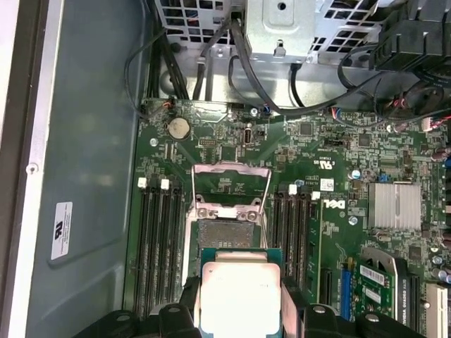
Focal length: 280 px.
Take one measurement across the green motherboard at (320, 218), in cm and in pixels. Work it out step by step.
Actual size ≈ 30.0 cm
Edges: (131, 206), (443, 226)
Size in the image = √((443 - 131)² + (226 - 206)²) = 313 px
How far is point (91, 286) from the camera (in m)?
0.196
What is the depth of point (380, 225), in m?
0.258
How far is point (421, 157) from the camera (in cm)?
27.2
